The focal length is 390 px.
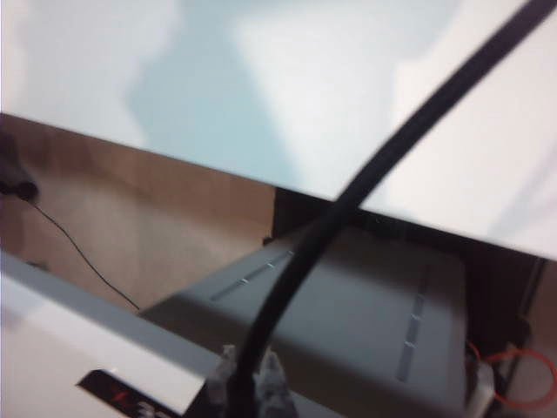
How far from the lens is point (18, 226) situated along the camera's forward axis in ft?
5.53

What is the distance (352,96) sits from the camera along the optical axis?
0.12m

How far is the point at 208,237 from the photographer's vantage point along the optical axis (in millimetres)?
1179

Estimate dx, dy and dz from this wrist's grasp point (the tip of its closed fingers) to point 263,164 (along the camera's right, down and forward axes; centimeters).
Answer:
(0.1, -5.3, 5.0)

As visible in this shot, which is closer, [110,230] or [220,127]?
[220,127]

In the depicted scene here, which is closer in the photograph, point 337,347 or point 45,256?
point 337,347

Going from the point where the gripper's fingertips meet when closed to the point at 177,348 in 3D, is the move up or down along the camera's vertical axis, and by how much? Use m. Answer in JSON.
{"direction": "down", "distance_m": 0.046}

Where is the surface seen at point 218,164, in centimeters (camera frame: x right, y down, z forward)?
(-2.6, -1.7, 15.5)

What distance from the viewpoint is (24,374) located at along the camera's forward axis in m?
0.30

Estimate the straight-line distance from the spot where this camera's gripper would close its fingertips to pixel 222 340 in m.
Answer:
0.32

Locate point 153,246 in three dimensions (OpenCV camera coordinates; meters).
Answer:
(-0.428, 0.126, 1.304)

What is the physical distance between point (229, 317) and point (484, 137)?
37.4cm

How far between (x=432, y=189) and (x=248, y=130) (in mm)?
67

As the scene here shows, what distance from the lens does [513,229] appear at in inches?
4.45

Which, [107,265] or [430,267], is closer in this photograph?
[430,267]

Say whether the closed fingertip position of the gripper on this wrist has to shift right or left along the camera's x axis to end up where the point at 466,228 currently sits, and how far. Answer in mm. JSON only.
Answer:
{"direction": "right", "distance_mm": 64}

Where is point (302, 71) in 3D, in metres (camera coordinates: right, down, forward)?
(0.006, -0.043, 0.127)

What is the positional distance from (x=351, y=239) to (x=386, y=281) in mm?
163

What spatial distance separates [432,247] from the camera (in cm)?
76.6

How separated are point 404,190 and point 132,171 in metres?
1.24

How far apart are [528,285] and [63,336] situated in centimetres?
75.4

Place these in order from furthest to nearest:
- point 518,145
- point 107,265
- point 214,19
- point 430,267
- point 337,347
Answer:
point 107,265 → point 430,267 → point 337,347 → point 214,19 → point 518,145

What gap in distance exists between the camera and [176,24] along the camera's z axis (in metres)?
0.14

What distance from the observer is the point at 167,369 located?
0.22 m

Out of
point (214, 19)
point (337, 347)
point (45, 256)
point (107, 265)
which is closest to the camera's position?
point (214, 19)

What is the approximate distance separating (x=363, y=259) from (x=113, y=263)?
3.564 ft

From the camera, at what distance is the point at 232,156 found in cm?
15.1
